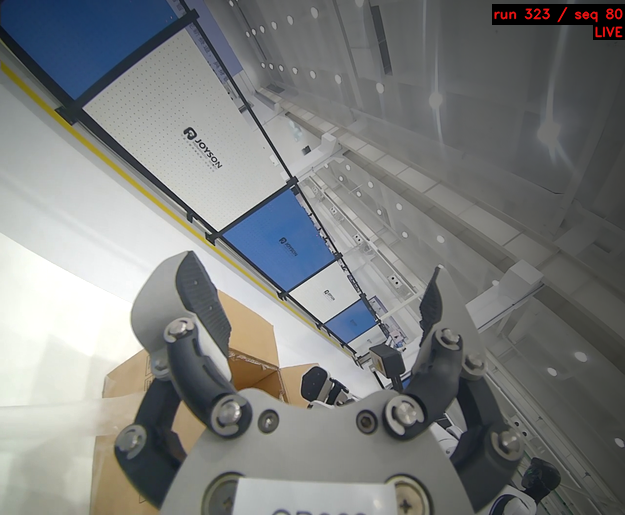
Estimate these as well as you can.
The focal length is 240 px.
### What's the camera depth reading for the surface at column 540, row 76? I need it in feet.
10.8 feet, roughly.

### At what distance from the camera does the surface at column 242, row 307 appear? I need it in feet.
Its depth is about 1.8 feet.

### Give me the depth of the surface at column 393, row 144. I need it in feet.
Roughly 22.7 feet from the viewpoint.

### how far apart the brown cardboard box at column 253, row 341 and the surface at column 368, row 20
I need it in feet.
That's roughly 23.3 feet.

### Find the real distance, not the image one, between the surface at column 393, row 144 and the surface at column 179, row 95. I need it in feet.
Estimated: 21.4 feet.

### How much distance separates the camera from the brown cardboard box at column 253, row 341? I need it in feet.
It's about 1.7 feet away.

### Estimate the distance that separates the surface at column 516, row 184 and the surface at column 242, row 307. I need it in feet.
Around 20.4 feet.

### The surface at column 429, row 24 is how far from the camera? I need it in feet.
The surface at column 429, row 24 sits about 13.3 feet away.

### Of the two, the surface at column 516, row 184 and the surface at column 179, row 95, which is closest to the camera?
That's the surface at column 179, row 95.

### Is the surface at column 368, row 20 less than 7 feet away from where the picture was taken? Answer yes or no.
no

